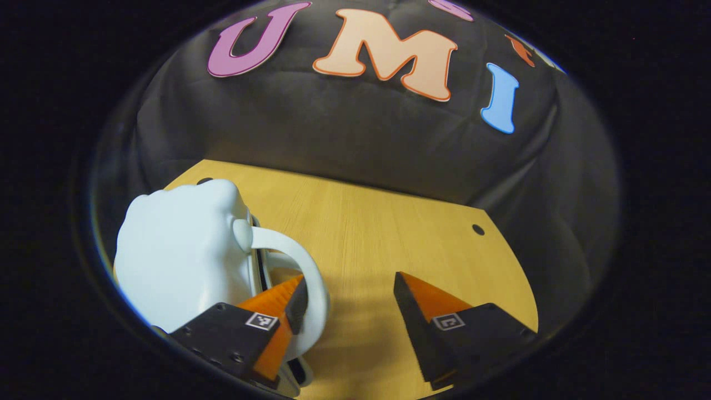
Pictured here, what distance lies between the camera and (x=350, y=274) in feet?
0.916

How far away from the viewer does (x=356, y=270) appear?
28.9 cm

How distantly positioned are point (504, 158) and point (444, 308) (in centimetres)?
61.3

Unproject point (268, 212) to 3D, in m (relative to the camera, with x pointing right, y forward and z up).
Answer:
(-0.190, 0.353, -0.022)

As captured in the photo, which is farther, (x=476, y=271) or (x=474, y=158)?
(x=474, y=158)

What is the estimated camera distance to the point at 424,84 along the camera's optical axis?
0.317 m

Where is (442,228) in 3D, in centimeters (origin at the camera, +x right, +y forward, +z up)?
(23.9, 44.4, -7.9)

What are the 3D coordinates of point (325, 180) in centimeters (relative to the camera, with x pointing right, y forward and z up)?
(-8.6, 50.7, 7.5)

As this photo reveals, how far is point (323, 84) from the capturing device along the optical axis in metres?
0.319

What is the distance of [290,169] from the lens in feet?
1.610

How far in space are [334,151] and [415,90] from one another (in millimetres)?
279

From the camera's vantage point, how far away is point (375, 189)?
525 mm

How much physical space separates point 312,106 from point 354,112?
103mm

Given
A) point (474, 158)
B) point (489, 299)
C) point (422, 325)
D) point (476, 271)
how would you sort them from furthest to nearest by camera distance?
1. point (474, 158)
2. point (476, 271)
3. point (489, 299)
4. point (422, 325)

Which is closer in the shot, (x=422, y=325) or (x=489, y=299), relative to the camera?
(x=422, y=325)

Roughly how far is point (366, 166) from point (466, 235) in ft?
1.205

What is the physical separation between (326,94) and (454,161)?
15.62 inches

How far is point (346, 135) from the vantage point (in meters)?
0.415

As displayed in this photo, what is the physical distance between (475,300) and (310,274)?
35.4 centimetres

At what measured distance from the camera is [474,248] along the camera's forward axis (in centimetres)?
39.9

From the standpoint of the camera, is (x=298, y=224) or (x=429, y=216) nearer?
(x=298, y=224)

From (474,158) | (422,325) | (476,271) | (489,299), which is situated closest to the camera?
(422,325)

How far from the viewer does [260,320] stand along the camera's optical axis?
61mm
